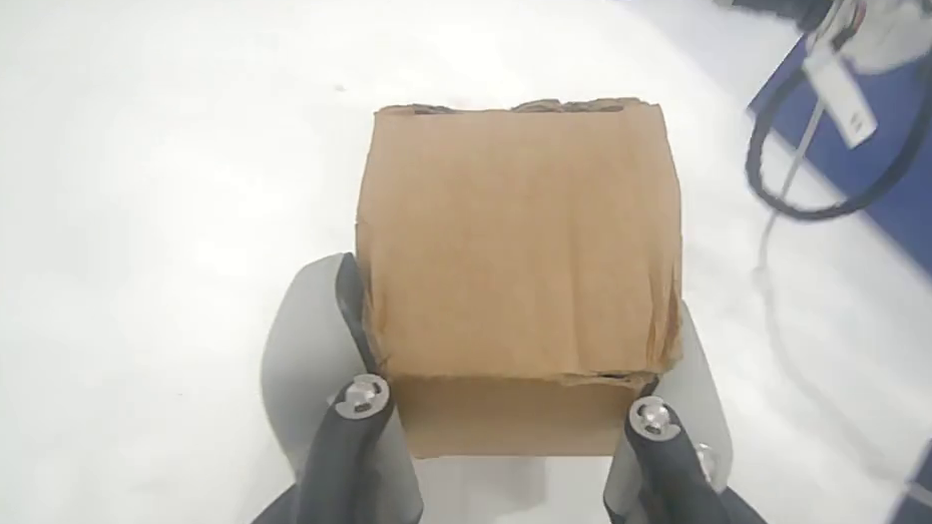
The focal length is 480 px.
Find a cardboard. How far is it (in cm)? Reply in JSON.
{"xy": [519, 244], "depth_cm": 11.1}
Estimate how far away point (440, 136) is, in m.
0.125
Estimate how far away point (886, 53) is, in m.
0.171
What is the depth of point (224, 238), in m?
0.230
